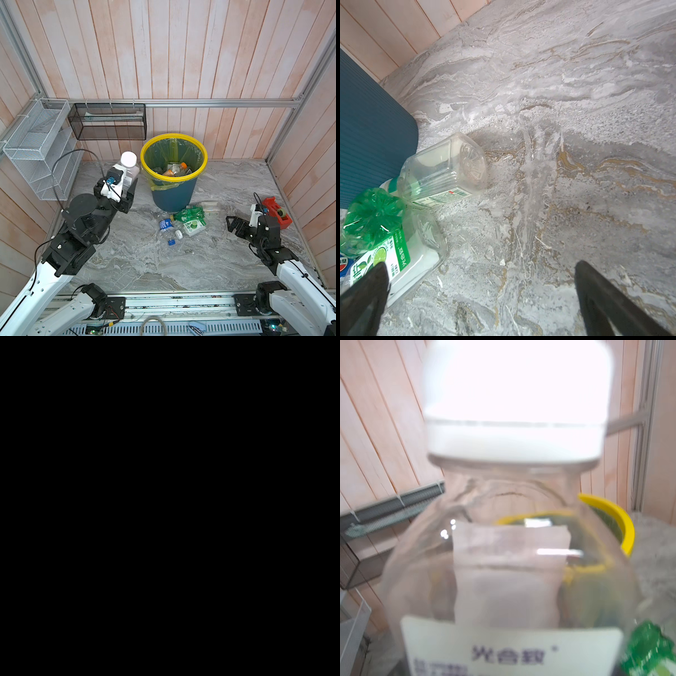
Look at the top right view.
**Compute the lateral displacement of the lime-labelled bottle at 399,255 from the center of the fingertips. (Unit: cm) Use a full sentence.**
The side offset from the fingertips to the lime-labelled bottle at 399,255 works out to 8.5 cm left.

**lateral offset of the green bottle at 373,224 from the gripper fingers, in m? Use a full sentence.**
Taken left-right from the claw, the green bottle at 373,224 is located 0.104 m left.

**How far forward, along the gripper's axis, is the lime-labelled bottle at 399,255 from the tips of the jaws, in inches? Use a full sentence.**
To be level with the lime-labelled bottle at 399,255, the gripper must still advance 3.1 in.

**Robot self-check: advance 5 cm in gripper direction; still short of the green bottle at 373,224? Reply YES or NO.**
YES.

